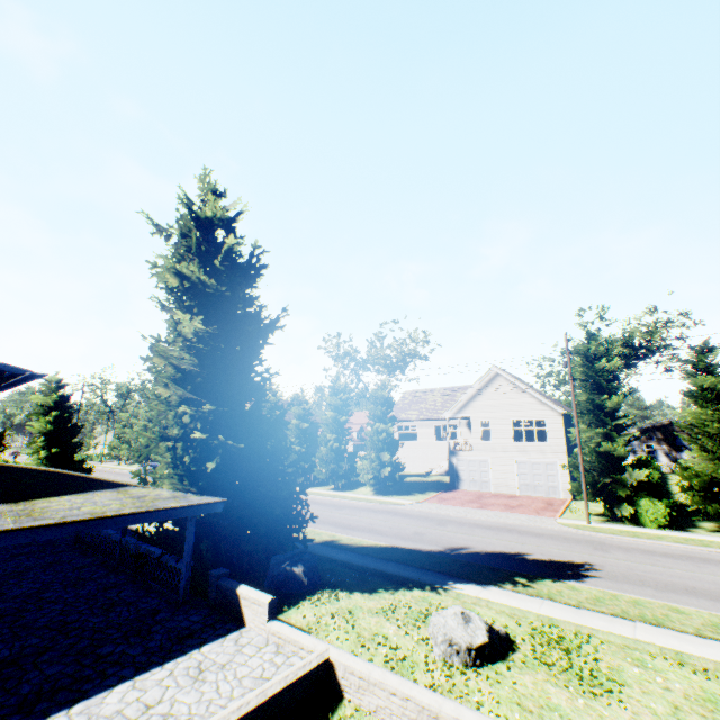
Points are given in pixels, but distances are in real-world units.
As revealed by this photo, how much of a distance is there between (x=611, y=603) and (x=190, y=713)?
38.0 feet

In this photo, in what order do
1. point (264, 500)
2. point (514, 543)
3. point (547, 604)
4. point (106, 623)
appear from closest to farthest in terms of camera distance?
point (106, 623), point (547, 604), point (264, 500), point (514, 543)

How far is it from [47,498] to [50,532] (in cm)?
167

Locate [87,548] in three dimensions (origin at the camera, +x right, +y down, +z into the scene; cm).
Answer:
(-1215, 839, 1603)

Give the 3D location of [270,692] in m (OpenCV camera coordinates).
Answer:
(-1.65, 6.15, 6.66)

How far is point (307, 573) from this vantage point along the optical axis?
474 inches

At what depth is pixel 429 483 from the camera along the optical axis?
3534 centimetres

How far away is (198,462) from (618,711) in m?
12.8

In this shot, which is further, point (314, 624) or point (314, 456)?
point (314, 456)

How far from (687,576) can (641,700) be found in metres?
9.26

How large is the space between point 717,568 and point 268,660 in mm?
17457

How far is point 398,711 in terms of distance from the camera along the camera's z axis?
676 centimetres

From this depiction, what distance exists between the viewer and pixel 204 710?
659cm

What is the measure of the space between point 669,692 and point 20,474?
17.3 m

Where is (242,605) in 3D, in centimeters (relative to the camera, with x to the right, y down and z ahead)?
(-321, 672, 984)

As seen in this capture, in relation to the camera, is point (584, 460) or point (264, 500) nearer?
point (264, 500)

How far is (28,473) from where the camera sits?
36.4 feet

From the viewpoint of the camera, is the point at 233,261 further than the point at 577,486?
No

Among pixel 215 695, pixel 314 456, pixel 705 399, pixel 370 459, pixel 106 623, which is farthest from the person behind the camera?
pixel 314 456

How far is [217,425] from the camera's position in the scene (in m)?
14.2

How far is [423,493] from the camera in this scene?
3244 cm

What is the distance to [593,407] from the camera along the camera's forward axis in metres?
23.8

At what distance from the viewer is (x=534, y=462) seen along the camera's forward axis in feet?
99.5
